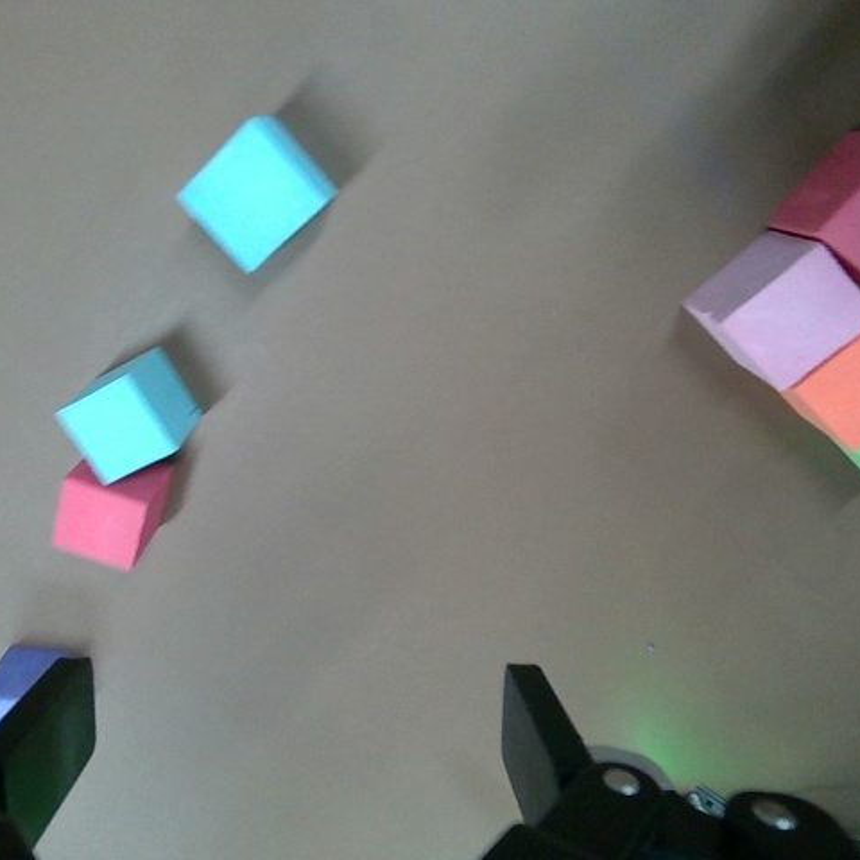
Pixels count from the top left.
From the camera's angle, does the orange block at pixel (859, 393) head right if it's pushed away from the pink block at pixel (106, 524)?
yes

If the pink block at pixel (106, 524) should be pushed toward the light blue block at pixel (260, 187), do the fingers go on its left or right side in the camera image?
left

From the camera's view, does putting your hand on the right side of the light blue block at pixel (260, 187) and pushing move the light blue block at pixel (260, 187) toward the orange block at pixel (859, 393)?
no

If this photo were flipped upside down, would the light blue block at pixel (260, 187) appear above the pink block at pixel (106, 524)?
no

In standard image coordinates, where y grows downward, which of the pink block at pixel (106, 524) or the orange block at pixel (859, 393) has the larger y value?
the pink block

